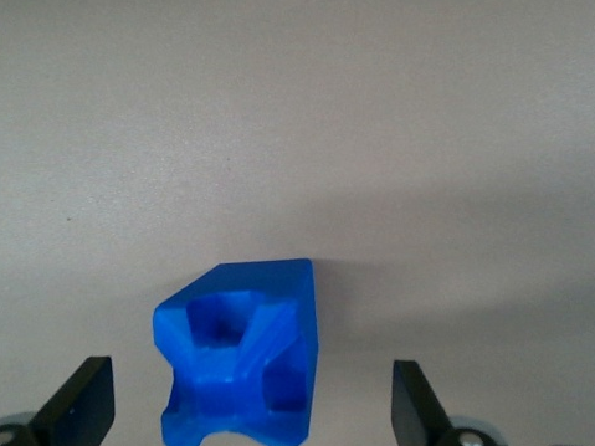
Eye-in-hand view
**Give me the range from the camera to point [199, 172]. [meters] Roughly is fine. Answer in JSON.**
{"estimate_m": 0.23}

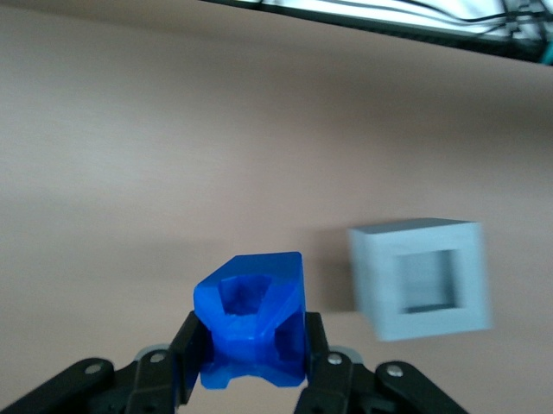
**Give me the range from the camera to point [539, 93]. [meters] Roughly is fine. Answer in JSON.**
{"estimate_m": 0.36}

